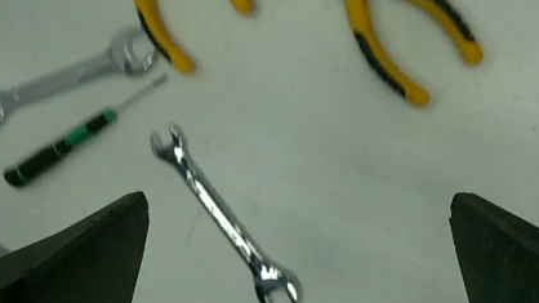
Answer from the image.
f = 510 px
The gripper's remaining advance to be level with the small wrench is 93 millimeters.
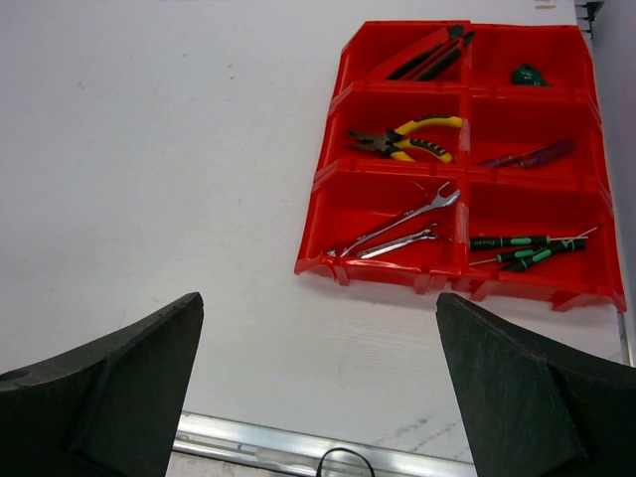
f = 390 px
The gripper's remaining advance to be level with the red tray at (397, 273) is 174 millimeters.
